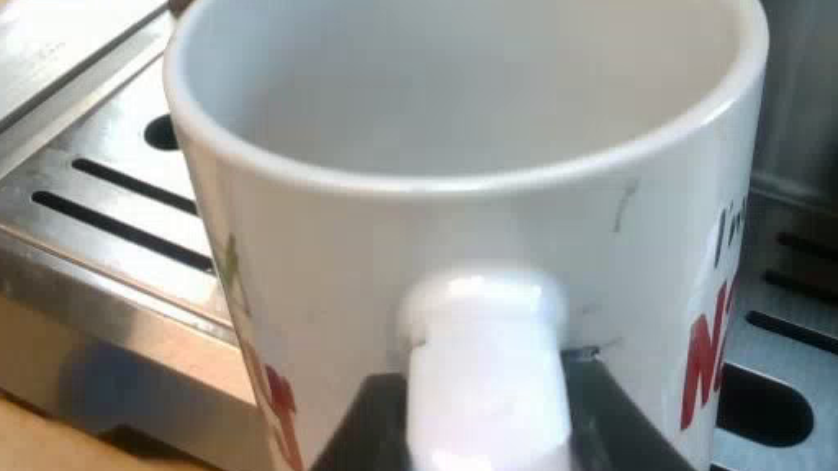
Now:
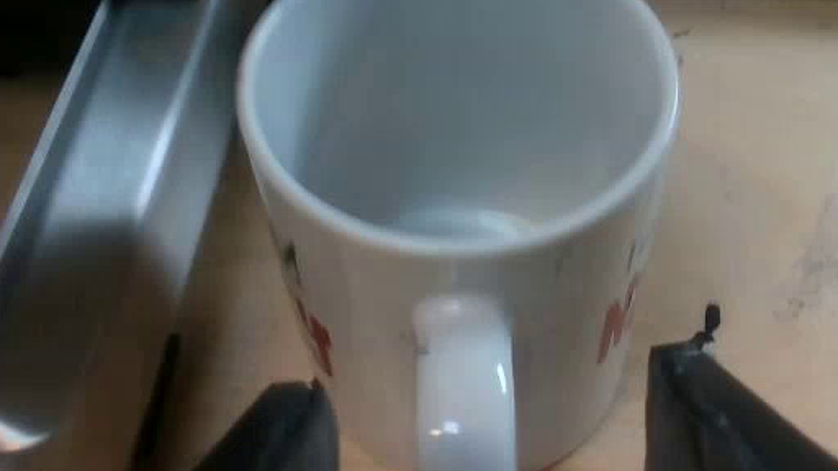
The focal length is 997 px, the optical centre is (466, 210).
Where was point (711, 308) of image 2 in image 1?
out of view
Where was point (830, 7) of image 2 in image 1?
out of view
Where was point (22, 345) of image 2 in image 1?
out of view
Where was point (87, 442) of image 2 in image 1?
out of view
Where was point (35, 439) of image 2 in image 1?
out of view
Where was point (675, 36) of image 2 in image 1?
out of view
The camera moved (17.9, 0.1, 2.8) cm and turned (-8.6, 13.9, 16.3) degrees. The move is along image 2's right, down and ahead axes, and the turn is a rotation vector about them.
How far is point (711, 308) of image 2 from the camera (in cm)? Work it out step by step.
In image 1: out of view, so can't triangulate
Depth by eye: about 26.8 cm
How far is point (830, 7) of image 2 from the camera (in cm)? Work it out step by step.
In image 1: out of view, so can't triangulate
Depth by eye: about 33.9 cm
